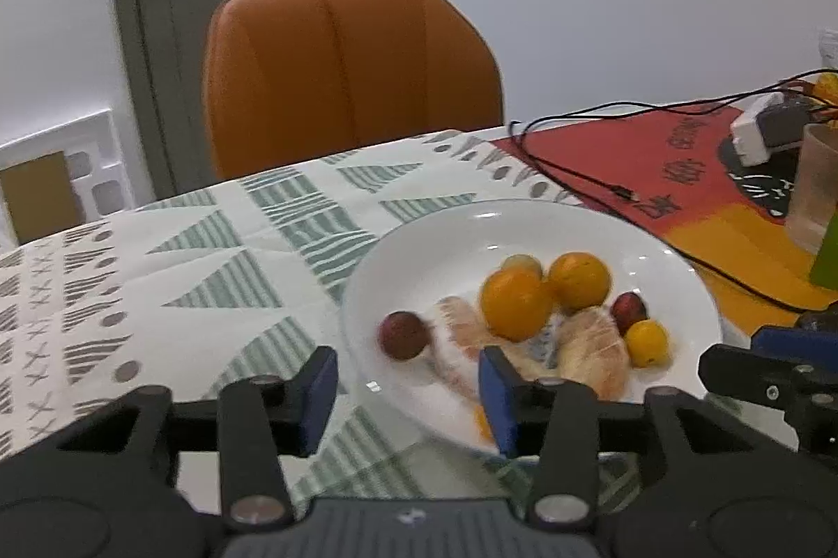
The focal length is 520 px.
**Question:** Let's figure out how wide the dark red fruit near <402, 334> is. (Unit: centimeters) Answer in JSON.
**Answer:** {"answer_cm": 2.5}

**Question:** Who's farther from the camera here, the dark red fruit near <402, 334> or the white plate? Answer in JSON.
**Answer:** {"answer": "white plate"}

